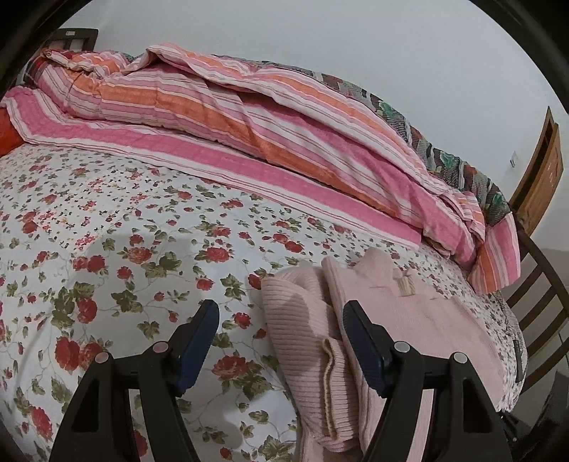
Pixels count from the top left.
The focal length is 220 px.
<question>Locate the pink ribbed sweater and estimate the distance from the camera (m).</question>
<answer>x=302, y=338, 0.14m</answer>
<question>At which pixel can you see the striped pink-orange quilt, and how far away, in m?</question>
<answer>x=249, y=117, 0.33m</answer>
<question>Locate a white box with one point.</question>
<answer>I can't answer that: there isn't a white box in the photo.</answer>
